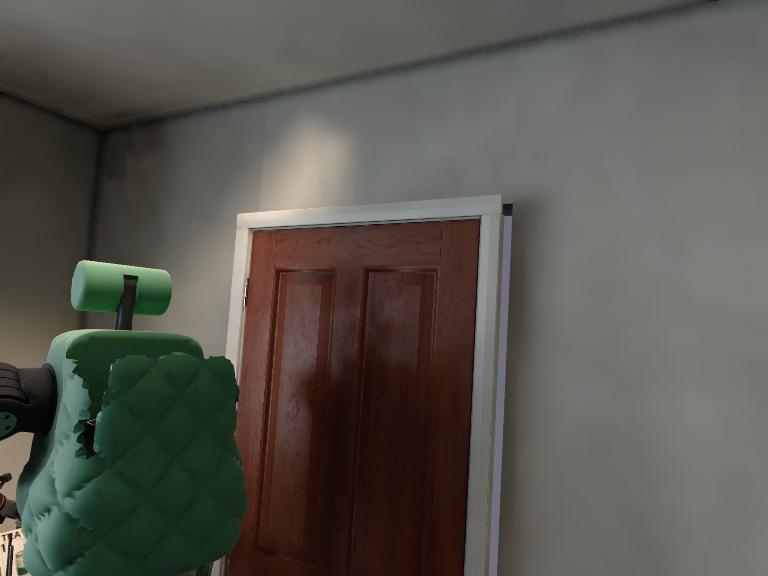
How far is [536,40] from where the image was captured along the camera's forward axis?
1.473 m

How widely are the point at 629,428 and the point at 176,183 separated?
5.867ft

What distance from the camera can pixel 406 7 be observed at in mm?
1369

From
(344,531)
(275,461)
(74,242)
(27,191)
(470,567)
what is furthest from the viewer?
(74,242)

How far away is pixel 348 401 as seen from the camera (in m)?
1.546

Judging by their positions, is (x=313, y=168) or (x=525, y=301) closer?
(x=525, y=301)

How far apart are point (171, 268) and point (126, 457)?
3.992ft

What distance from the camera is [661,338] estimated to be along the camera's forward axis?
1.251 meters

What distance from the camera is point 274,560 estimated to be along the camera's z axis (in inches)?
63.50

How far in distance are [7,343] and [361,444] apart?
149.9 centimetres

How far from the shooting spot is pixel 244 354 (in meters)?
1.755

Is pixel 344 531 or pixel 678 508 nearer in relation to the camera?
pixel 678 508

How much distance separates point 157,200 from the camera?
2.177 metres

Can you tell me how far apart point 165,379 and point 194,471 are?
0.633 ft

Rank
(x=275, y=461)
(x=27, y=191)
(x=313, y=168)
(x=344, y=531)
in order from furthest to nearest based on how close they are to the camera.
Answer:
(x=27, y=191)
(x=313, y=168)
(x=275, y=461)
(x=344, y=531)

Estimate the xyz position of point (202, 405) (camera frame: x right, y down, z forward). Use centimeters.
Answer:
(-36.6, 23.7, 110.0)

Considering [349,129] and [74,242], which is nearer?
[349,129]

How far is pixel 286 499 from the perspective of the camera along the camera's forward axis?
161.9 cm

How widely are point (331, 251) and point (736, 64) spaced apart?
110.7cm

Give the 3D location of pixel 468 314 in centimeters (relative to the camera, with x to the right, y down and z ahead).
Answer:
(21.7, 6.8, 139.7)

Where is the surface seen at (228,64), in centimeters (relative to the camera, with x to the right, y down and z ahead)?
(-49.2, -70.8, 172.6)

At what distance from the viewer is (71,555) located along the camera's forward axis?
0.928m

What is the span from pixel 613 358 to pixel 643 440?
0.636 feet
